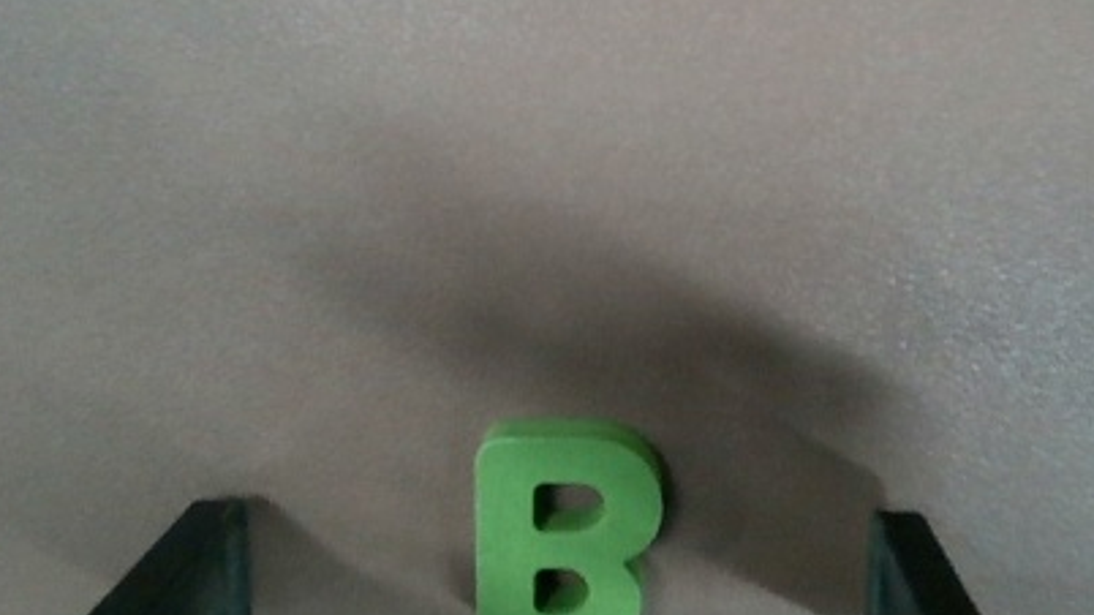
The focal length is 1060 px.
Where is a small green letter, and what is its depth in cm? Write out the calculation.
Position in the image: (559, 583)
Opposite edges: (477, 538), (654, 538)
Size in the image = 654 - 477 = 177 px
Real size: about 2.3 cm
Depth = focal length * real size / size in the image = 1060 * 2.3 / 177 = 13.8 cm
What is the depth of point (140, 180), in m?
0.140
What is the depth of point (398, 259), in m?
0.142
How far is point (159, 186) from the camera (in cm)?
14.0
